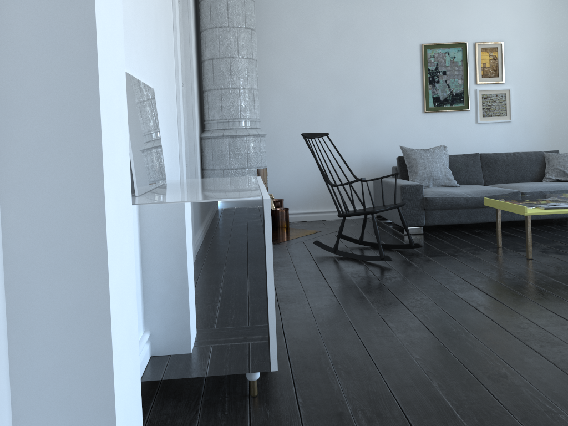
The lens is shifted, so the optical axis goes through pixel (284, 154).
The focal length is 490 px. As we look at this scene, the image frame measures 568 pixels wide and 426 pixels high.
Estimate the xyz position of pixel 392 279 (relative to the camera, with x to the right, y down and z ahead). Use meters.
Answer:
(0.71, 0.82, 3.21)

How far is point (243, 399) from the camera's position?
5.82 feet

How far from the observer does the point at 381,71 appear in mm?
5760

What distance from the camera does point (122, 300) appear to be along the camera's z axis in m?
1.07

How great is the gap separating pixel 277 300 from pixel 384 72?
142 inches

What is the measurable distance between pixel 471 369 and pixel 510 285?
4.03 feet

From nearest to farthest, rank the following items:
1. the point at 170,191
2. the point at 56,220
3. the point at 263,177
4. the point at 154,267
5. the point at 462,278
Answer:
1. the point at 56,220
2. the point at 154,267
3. the point at 462,278
4. the point at 263,177
5. the point at 170,191

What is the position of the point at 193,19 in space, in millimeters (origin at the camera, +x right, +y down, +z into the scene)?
(-928, -1382, 4996)

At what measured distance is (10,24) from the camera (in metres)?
0.95

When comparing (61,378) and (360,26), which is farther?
(360,26)

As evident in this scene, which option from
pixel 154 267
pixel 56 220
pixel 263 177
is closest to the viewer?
pixel 56 220

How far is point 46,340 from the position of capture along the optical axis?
0.97m

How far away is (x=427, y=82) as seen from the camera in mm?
5795

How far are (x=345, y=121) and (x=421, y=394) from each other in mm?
4185

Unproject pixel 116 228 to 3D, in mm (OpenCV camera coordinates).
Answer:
(-358, 157, 1041)

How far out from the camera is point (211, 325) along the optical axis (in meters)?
1.70

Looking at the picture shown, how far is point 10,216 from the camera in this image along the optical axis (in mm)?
956

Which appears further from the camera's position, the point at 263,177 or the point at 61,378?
the point at 263,177

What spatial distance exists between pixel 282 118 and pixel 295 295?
9.91 feet

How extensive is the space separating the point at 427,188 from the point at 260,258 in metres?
3.67

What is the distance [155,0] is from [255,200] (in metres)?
1.63

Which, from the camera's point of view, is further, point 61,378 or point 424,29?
point 424,29

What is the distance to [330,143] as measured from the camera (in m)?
5.73
